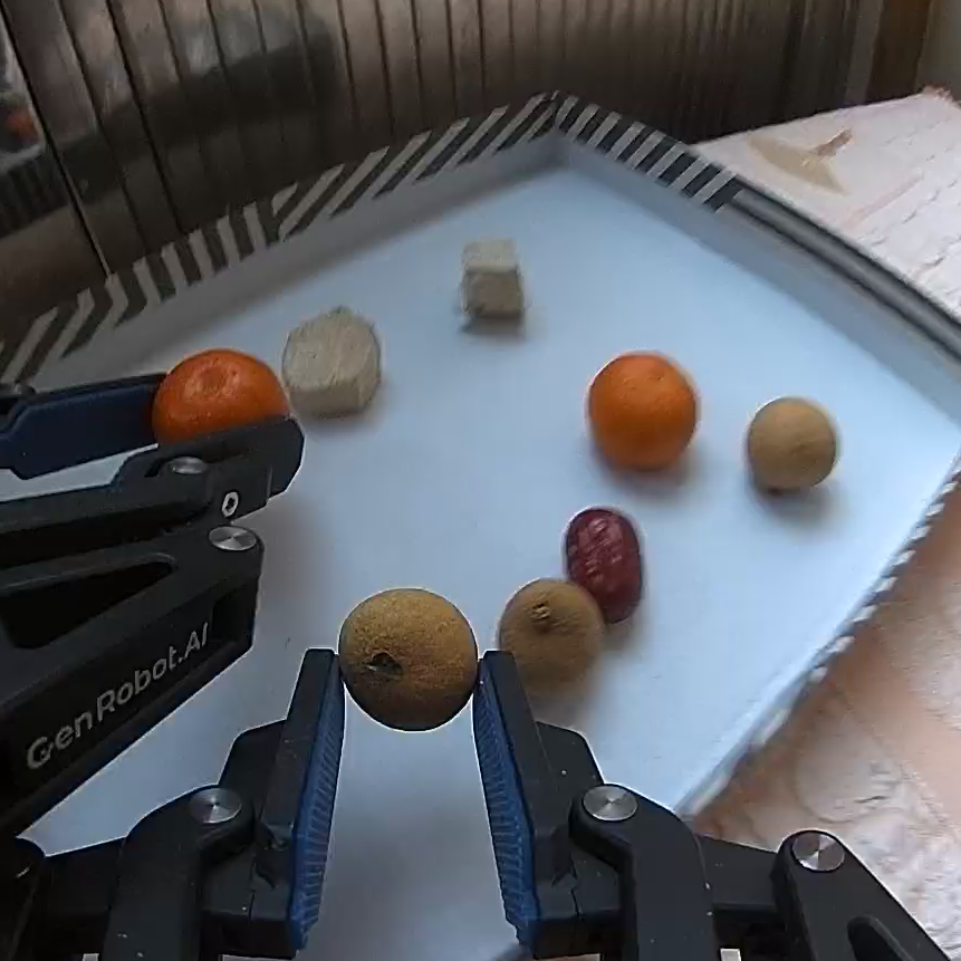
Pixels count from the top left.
Question: Which side of the dark red date-like fruit at column 603, row 560, right or left, should a spoon go if it must sit between the dark red date-like fruit at column 603, row 560 and the small pale-brown fruit at column 404, row 641 in the picture? Return JSON.
Answer: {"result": "left"}

Question: Which of the dark red date-like fruit at column 603, row 560 or the smaller orange at column 641, row 399 survives longer if the picture is cropped upward from its bottom? Return JSON.
Answer: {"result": "the smaller orange"}

Question: If the beige fruit at column 789, row 434 were nudged slightly to the right in the image, would the gap between it and the dark red date-like fruit at column 603, row 560 in the photo shrink? Return JSON.
Answer: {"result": "no"}

Question: If the arm swaps the places of the beige fruit at column 789, row 434 and the small pale-brown fruit at column 404, row 641, which way does the beige fruit at column 789, row 434 travel in the image, left or right? Return JSON.
Answer: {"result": "left"}

Question: Does the smaller orange at column 641, row 399 lie within pixel columns width / 2 to width? Return JSON.
Answer: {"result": "yes"}

